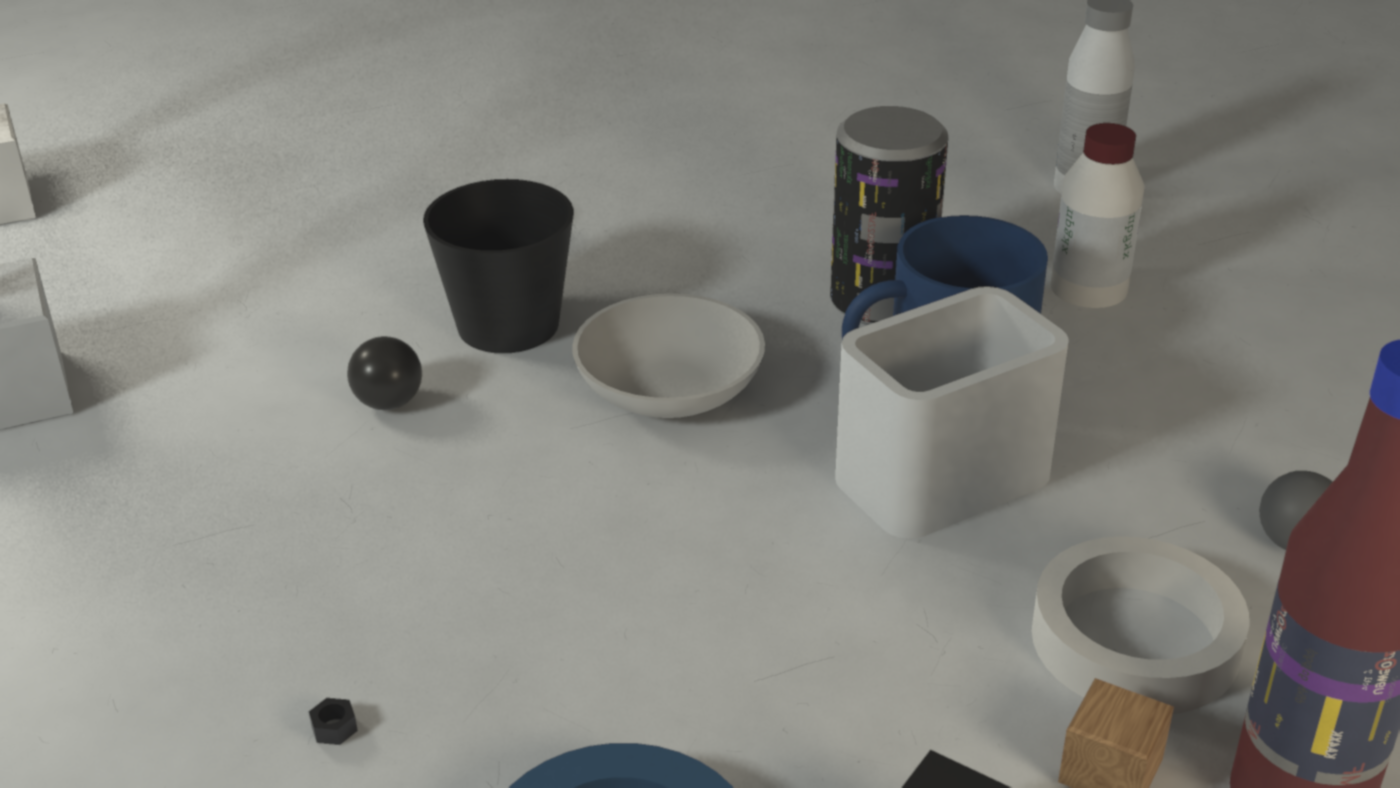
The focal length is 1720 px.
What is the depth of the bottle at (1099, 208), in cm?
106.9
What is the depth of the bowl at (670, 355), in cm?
100.1
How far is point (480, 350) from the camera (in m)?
1.048
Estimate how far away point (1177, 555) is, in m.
0.852
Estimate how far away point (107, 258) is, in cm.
114.1
